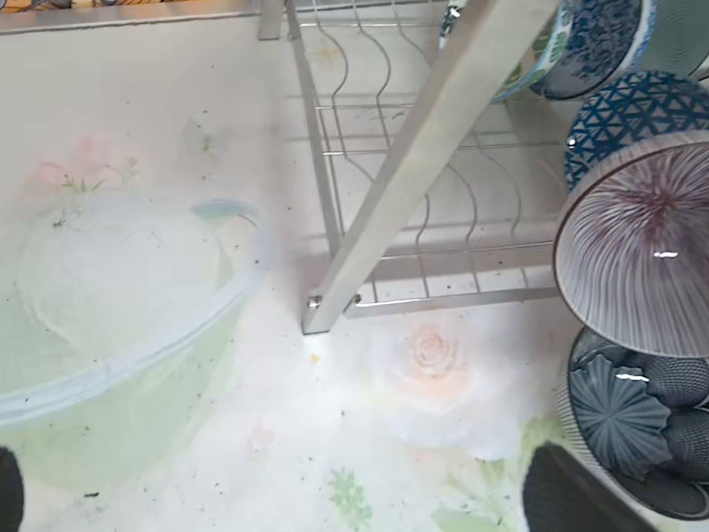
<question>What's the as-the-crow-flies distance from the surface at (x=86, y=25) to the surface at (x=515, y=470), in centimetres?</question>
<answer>Around 49.2 centimetres.</answer>
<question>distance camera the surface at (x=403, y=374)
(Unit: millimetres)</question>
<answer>Around 397 millimetres.</answer>
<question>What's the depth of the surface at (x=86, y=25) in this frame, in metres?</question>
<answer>Around 0.435 metres.</answer>
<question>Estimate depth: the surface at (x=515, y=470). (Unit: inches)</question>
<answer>Around 15.6 inches.</answer>
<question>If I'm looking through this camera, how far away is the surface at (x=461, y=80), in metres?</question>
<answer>Around 0.150 metres.</answer>
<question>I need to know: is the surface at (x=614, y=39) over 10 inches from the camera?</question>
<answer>Yes.</answer>
